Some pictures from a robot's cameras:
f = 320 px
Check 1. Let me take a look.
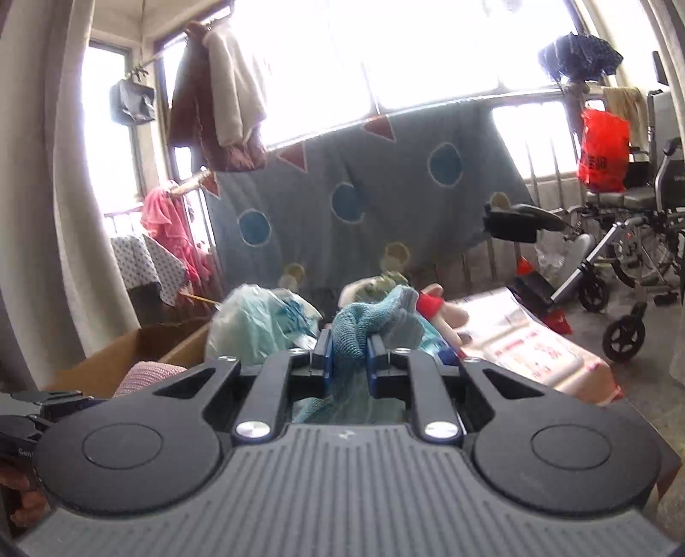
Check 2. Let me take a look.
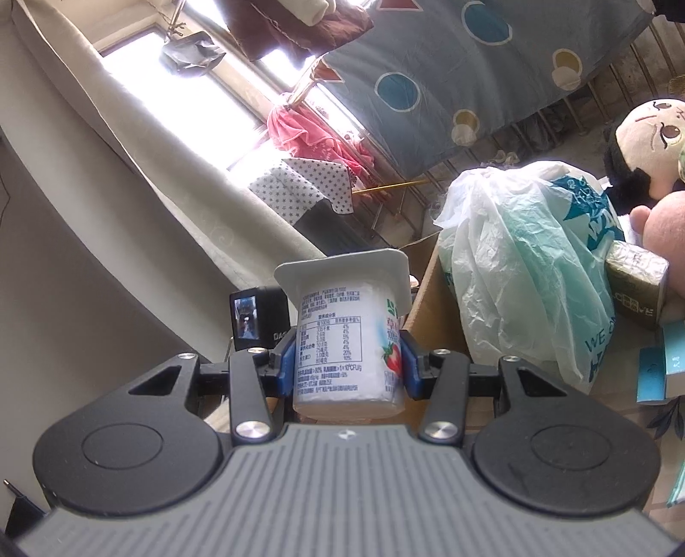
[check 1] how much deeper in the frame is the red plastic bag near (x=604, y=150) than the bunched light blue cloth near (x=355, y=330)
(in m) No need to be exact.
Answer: Something like 0.7 m.
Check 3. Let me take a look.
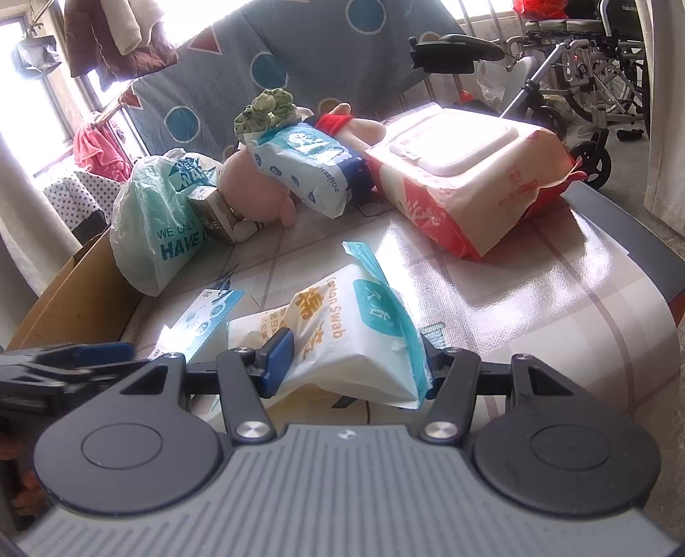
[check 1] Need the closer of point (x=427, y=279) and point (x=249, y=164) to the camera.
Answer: Going with point (x=249, y=164).
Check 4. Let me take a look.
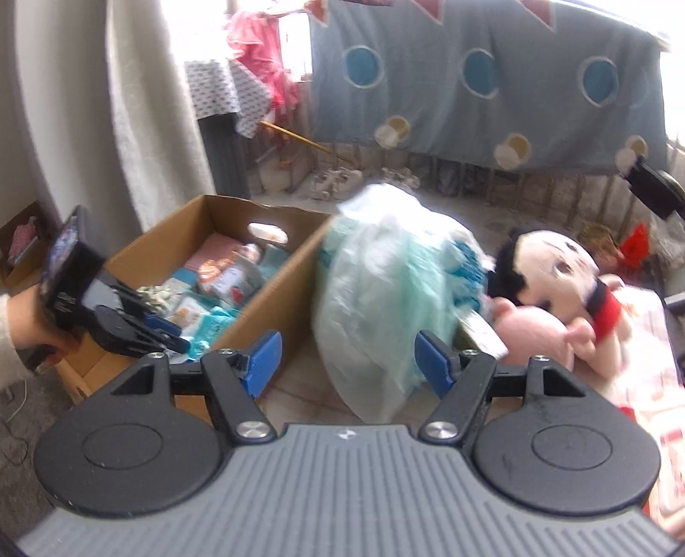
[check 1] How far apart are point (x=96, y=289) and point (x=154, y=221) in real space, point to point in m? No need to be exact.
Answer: About 1.1 m.
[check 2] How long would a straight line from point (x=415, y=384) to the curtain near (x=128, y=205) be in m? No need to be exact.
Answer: 1.0 m
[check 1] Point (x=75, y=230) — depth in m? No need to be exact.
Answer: Somewhere near 0.8 m.
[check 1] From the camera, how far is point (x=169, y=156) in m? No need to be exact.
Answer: Depth: 2.2 m.
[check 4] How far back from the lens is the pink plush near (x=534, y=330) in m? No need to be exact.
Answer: The pink plush near (x=534, y=330) sits about 0.3 m away.
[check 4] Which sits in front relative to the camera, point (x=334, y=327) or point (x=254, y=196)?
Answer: The nearer one is point (x=334, y=327).
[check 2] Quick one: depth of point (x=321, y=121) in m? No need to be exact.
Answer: Approximately 1.8 m.
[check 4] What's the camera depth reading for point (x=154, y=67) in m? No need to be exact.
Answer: I'd estimate 0.6 m.
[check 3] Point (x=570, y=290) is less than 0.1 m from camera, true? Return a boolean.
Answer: False
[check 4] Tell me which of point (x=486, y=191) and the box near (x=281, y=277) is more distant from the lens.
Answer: Point (x=486, y=191), by depth.
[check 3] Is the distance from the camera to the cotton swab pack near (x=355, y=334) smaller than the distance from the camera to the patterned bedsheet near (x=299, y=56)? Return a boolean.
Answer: True
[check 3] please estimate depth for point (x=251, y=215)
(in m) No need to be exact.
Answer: I'd say 0.4 m.
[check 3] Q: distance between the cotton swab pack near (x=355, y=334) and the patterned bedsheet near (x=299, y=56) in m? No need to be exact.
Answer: About 1.5 m.
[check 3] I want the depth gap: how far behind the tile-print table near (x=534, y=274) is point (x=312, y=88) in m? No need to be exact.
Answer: Just about 1.2 m.
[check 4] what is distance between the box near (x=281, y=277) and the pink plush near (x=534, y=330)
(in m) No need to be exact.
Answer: Best guess: 0.3 m.
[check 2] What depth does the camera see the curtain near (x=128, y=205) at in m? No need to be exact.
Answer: Close to 0.8 m.
